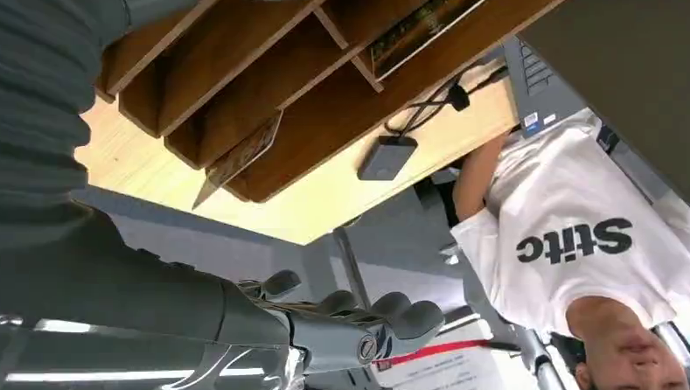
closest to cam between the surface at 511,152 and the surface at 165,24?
the surface at 165,24
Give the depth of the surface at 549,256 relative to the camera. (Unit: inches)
31.7 inches
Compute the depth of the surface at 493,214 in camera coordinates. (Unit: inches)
33.8 inches
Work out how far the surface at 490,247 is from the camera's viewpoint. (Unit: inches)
33.6 inches
